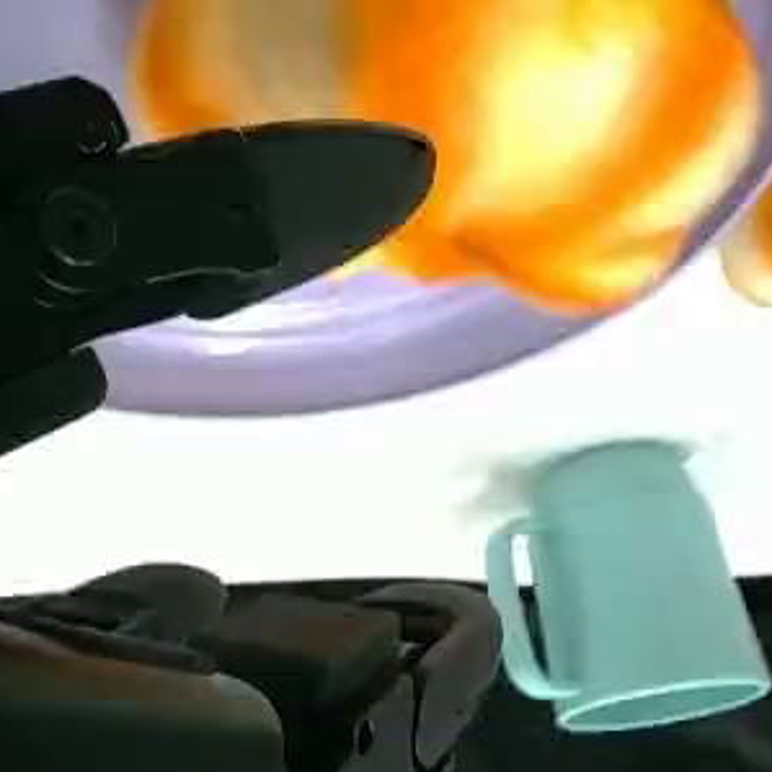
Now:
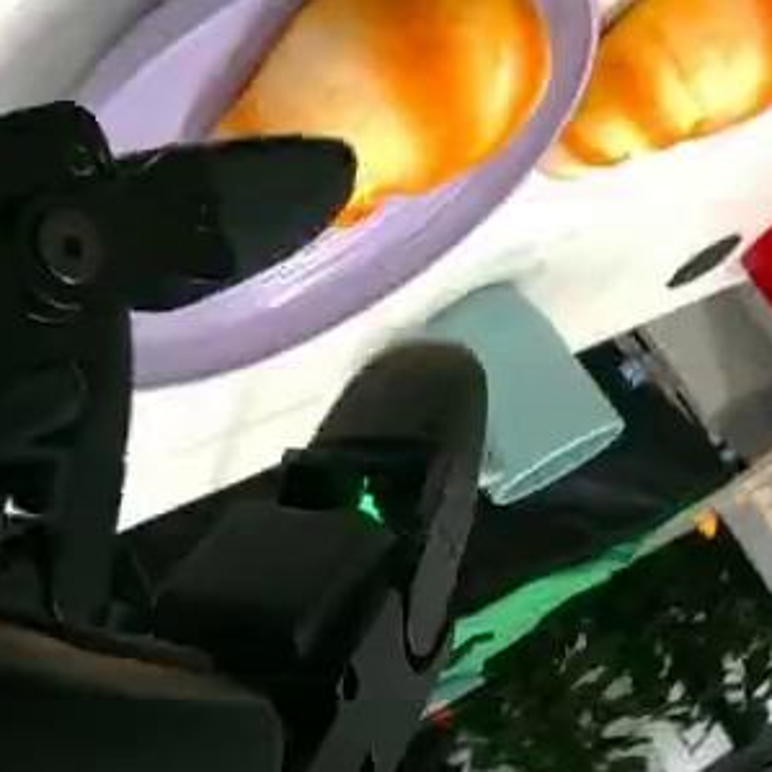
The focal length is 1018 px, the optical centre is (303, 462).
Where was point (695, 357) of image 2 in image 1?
out of view
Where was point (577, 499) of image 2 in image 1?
[730, 751]
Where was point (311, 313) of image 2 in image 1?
[333, 381]
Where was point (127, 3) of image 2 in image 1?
out of view
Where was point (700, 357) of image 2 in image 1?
out of view
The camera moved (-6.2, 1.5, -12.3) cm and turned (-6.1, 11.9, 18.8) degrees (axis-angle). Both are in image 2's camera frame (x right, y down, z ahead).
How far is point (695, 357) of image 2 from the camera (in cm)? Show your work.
Match in image 1: out of view, so can't triangulate
Estimated depth ≈ 215.6 cm
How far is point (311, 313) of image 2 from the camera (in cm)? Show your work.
Match in image 1: (333, 381)
Lens distortion: small
Without the rotation = (333, 381) rotated by (6.1, -11.9, -18.8) degrees = (75, 299)
Disparity in x = 75 − 311 = -236 px
Pixels from centre = 75 − 303 = -228 px
Depth = (focal length × move right − pixels from centre × move ahead) / disparity = (1018 × (-6.2) − (-228) × (-12.3)) / (-236) = (-6311.6 − 2804.4) / (-236) = -9116 / (-236) = 38.6 cm
